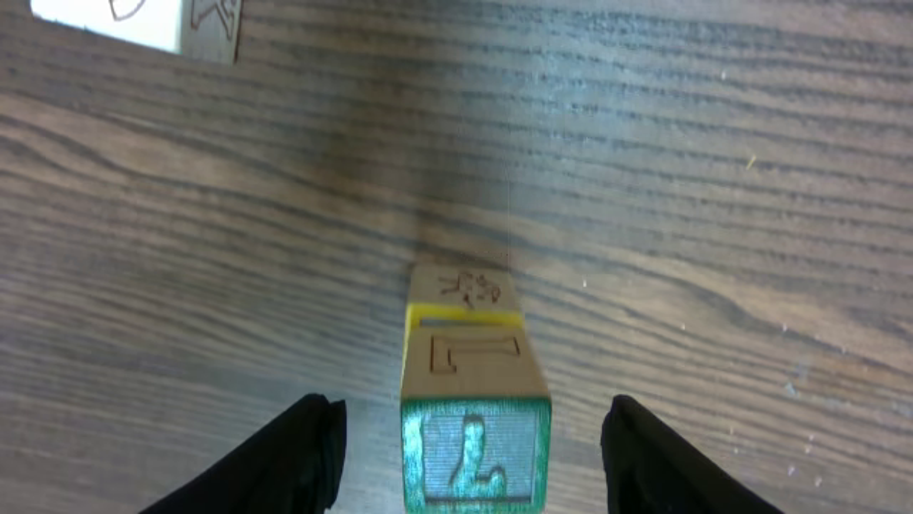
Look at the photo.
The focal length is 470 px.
With y measured upward from the image's bottom edge, is the y of the red drawing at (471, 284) less than the y of the small wooden cube at (474, 393)?

no

If two balls were rolled at equal speed straight from the camera, one to the red drawing and one to the small wooden cube at (474, 393), which object would be hit first, the red drawing or the small wooden cube at (474, 393)?

the small wooden cube

